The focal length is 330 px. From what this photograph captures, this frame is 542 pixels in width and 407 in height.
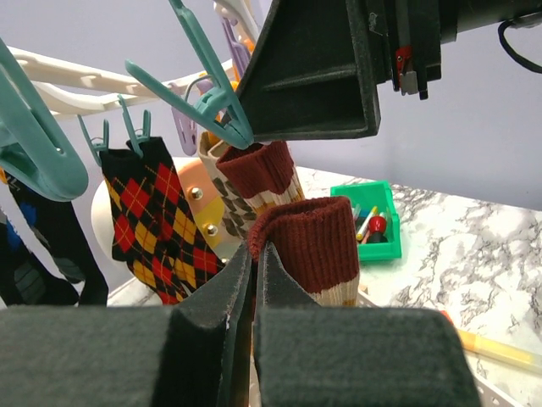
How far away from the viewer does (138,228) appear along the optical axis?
0.443 metres

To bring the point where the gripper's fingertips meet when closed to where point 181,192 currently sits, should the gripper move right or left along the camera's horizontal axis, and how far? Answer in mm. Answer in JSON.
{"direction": "left", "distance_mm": 111}

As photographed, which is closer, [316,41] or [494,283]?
[316,41]

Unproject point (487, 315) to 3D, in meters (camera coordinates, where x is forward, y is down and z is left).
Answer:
(0.483, 0.158, -0.314)

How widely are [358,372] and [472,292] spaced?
23.24 inches

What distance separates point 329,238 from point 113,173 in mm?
343

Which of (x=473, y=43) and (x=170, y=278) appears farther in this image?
(x=473, y=43)

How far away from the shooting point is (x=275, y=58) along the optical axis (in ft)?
0.460

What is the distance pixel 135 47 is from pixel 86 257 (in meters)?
0.424

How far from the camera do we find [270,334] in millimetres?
32

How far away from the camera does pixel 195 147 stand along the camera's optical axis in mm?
381

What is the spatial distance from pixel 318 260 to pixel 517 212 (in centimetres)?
68.1

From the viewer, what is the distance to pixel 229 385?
0.064m

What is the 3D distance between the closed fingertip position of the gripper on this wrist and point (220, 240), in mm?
467

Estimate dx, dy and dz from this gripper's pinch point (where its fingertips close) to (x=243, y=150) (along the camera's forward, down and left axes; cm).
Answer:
(8.9, -6.0, 1.5)

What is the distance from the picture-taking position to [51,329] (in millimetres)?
32

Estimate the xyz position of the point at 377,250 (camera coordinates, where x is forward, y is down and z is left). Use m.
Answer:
(0.588, 0.076, -0.183)

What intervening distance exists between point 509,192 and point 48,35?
0.926 meters

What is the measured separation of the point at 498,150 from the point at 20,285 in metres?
0.861

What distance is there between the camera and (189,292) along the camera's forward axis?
1.631ft

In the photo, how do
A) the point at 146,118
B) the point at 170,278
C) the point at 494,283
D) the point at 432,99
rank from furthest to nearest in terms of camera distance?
1. the point at 432,99
2. the point at 494,283
3. the point at 170,278
4. the point at 146,118

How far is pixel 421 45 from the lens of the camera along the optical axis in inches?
4.79

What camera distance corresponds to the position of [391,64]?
0.129 metres

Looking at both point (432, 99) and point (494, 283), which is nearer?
point (494, 283)

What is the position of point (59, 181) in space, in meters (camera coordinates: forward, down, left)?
(0.106, -0.009, 0.069)

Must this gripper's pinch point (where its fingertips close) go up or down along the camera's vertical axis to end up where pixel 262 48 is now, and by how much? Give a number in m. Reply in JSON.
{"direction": "up", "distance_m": 0.085}

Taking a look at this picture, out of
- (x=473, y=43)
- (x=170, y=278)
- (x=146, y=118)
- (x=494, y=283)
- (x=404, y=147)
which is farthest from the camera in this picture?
(x=404, y=147)
